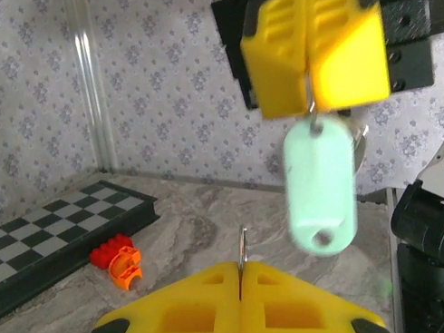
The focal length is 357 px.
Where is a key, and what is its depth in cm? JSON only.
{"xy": [320, 195], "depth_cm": 11.6}
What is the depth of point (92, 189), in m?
0.738
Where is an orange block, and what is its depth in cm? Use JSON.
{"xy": [121, 259], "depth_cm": 55.3}
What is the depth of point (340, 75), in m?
0.114
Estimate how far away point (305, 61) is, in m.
0.115
